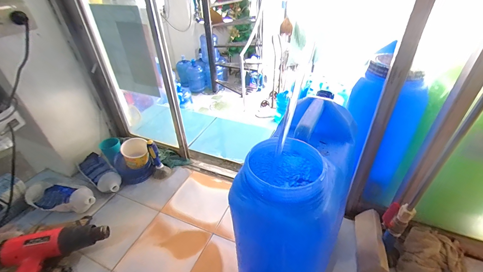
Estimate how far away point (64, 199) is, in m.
0.777
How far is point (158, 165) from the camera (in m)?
0.860
